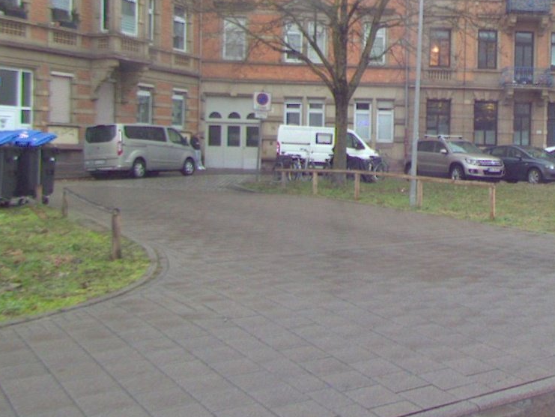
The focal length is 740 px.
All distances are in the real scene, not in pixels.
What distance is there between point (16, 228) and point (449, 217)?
23.2 feet

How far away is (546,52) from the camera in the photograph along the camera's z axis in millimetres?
36517

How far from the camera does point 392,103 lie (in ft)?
123

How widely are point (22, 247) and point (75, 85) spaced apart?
22168 mm

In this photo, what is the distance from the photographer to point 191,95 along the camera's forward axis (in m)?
37.4

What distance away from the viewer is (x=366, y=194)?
59.6ft

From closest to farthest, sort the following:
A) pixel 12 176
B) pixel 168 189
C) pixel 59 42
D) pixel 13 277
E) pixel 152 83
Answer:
pixel 13 277 → pixel 12 176 → pixel 168 189 → pixel 59 42 → pixel 152 83

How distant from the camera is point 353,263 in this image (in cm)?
876

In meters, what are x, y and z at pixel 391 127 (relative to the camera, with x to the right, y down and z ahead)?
(5.85, -4.01, 37.63)

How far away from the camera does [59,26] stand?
3001cm

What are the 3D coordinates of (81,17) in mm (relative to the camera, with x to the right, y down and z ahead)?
(-7642, -7334, 31052)

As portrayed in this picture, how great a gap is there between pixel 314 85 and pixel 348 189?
55.8 feet

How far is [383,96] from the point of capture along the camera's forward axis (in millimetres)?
37274

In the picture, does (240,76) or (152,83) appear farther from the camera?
(240,76)

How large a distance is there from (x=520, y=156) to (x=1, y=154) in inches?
663

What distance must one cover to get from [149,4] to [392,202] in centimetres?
1991

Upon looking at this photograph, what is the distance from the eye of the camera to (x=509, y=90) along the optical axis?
1416 inches

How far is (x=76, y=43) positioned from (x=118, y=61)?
5.46ft

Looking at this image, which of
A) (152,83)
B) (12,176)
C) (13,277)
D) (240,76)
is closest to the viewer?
(13,277)

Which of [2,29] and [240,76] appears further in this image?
[240,76]

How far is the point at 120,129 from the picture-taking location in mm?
27915

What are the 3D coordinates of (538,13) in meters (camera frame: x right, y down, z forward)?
(13.07, -9.43, 35.34)

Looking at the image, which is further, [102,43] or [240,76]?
[240,76]
